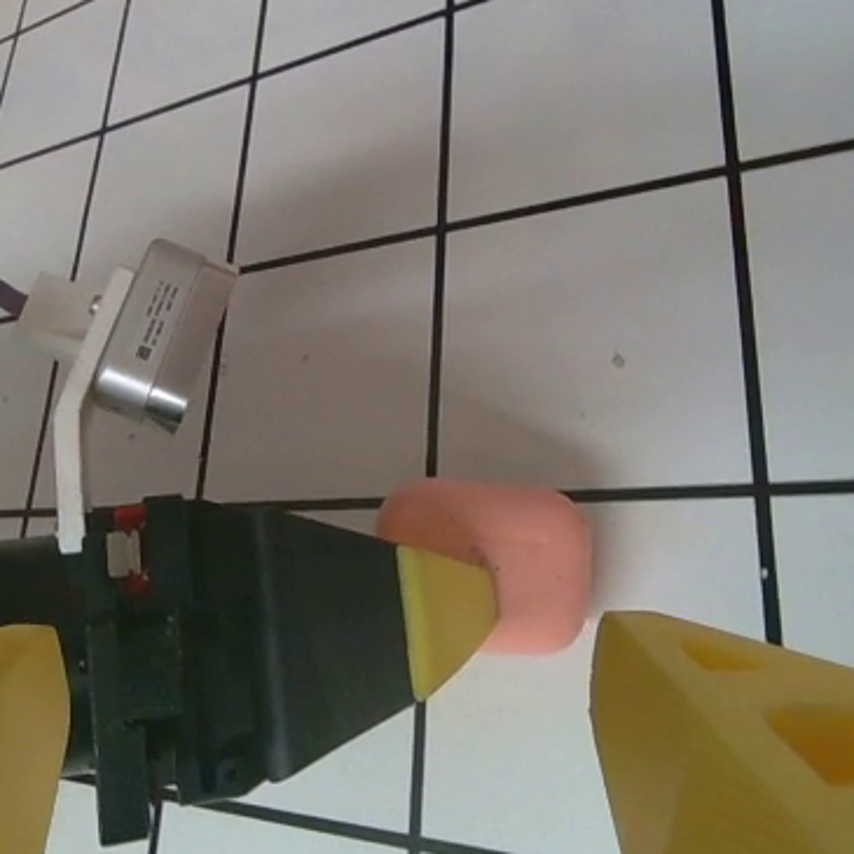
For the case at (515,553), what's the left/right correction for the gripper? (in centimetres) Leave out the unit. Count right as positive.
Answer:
+5.4
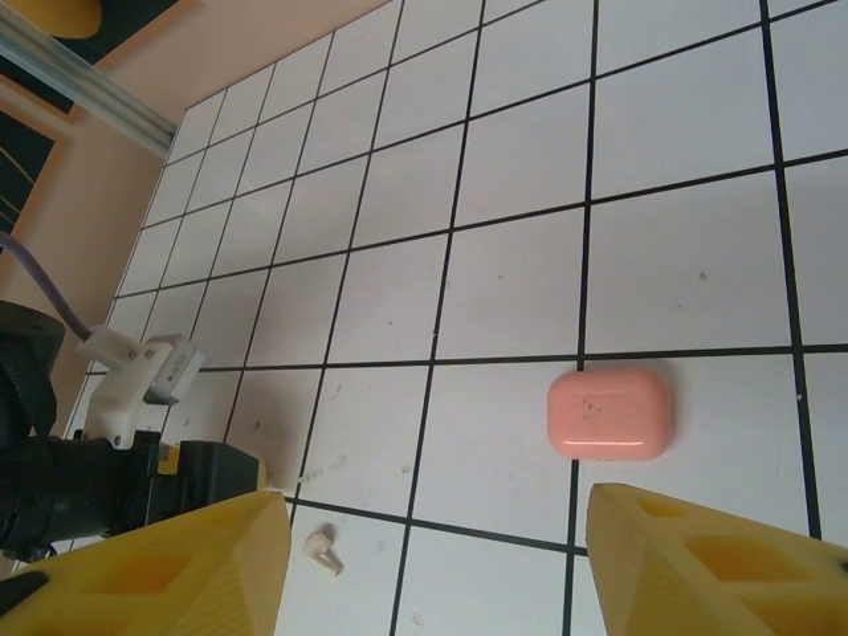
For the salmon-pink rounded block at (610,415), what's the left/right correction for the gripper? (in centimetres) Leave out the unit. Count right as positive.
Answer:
+8.7
